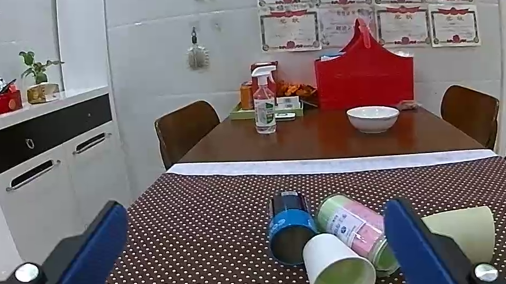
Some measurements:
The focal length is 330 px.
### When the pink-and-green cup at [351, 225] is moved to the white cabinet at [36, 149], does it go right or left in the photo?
left

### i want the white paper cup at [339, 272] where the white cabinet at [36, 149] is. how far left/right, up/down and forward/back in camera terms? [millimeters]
left: 972, then up: 31, then forward: 786

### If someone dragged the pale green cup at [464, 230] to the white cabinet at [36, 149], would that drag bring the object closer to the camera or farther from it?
farther

